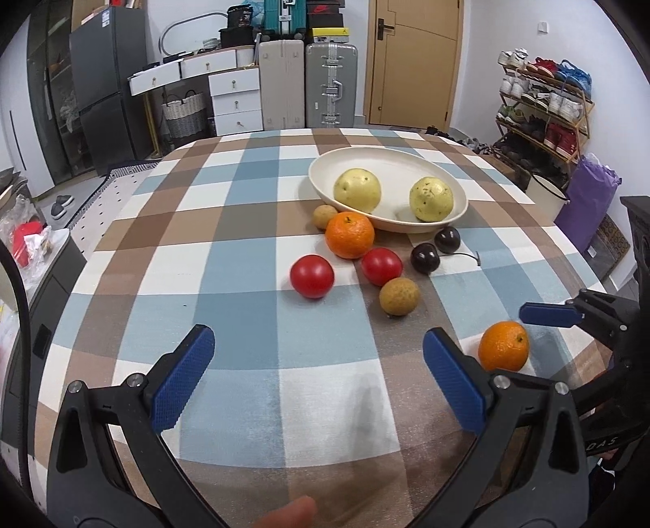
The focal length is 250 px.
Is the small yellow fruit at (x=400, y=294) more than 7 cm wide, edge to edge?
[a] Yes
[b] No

[b] No

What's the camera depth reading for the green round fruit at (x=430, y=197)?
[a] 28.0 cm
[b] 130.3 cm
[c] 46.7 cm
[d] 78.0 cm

[a] 28.0 cm

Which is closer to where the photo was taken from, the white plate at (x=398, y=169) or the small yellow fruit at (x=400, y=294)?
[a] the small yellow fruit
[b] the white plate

[a] the small yellow fruit

